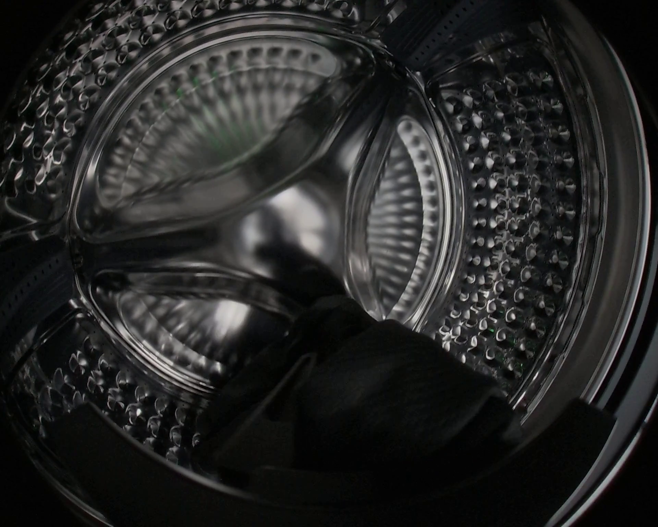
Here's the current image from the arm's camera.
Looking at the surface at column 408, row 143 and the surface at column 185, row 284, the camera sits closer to the surface at column 185, row 284.
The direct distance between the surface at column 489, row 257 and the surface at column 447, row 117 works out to 8 inches.
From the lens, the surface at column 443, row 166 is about 8 inches away.
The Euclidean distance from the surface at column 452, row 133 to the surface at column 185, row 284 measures 14 inches.
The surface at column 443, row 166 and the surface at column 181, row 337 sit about 15 inches from each other.
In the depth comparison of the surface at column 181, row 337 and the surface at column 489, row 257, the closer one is the surface at column 181, row 337.
